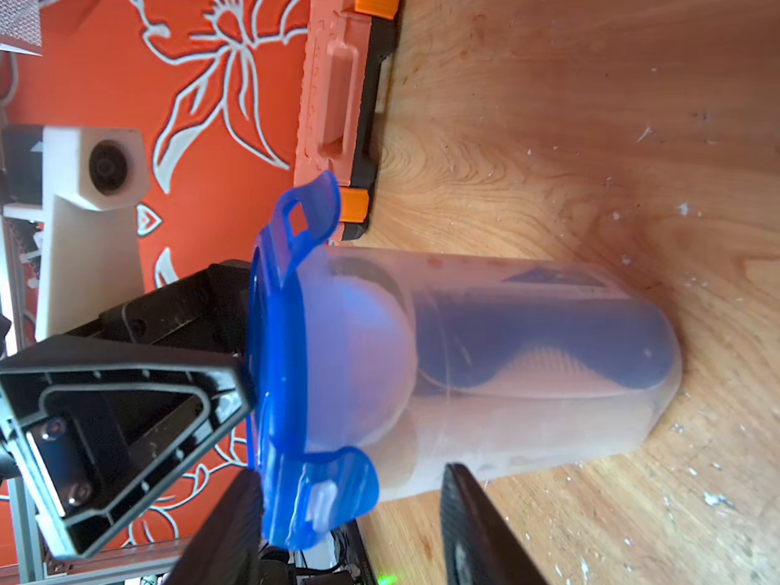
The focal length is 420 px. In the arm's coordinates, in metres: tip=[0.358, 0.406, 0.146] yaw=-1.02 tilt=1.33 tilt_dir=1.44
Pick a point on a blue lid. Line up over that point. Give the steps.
Blue lid: pixel (319, 488)
Spot straight below the gripper: (739, 451)
Error right in the image ≈ -0.011 m
Error up in the image ≈ -0.003 m
Image right, in the arm's axes = (cos(yaw), sin(yaw)) = (cos(-1.02), sin(-1.02)) = (0.523, -0.852)
Image up, in the arm's axes = (-sin(yaw), cos(yaw)) = (0.852, 0.523)
Move = error right × image right + error up × image up = -0.011 × (0.523, -0.852) + (-0.003) × (0.852, 0.523) = (-0.008, 0.008) m
Target = tip + move = (0.358, 0.406) + (-0.008, 0.008) = (0.350, 0.414) m
Length of the move = √((-0.008)² + 0.008²) = 0.011 m
Lined up to begin with (within 0.02 m)? 0.011 < 0.02, so yes
